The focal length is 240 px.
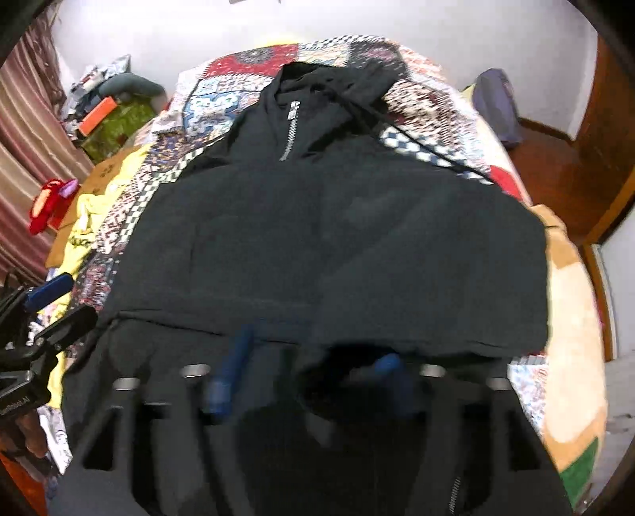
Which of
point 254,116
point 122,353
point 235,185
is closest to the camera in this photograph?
point 122,353

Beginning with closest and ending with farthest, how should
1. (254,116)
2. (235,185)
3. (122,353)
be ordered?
(122,353)
(235,185)
(254,116)

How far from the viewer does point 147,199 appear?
1.389 feet

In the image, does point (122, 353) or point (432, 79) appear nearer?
point (122, 353)

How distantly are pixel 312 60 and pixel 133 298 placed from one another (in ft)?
2.15

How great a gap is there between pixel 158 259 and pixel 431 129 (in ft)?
1.53

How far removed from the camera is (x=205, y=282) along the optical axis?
0.20 m

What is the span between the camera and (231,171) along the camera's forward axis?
0.27 meters

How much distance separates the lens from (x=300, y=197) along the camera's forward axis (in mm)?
235

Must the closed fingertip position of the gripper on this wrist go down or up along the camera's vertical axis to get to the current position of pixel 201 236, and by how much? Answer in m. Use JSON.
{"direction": "up", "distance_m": 0.063}

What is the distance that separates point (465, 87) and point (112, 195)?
172.1 centimetres

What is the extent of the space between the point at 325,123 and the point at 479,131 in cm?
33.8

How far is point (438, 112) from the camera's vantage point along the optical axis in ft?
1.16

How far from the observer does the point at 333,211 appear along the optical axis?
22.4cm

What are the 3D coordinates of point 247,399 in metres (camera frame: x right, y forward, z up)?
(-0.042, 0.137, -0.090)

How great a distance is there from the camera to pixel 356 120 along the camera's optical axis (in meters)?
0.26

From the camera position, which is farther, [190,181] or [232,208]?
[190,181]

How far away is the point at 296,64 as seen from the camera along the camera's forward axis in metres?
0.33

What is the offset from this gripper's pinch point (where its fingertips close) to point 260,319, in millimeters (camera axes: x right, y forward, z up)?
(-39, 48, -7)

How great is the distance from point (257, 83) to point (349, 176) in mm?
442

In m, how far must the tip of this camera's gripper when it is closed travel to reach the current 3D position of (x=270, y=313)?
0.06

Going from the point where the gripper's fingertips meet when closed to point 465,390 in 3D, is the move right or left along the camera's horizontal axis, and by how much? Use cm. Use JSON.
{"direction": "right", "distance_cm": 4.9}

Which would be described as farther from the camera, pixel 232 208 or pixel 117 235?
pixel 117 235

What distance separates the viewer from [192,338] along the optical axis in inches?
6.94

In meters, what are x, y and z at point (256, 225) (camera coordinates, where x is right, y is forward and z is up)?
(-0.052, 0.228, 0.035)

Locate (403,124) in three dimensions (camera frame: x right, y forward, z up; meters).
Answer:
(0.167, 0.365, 0.248)

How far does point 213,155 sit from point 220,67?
1.450 feet
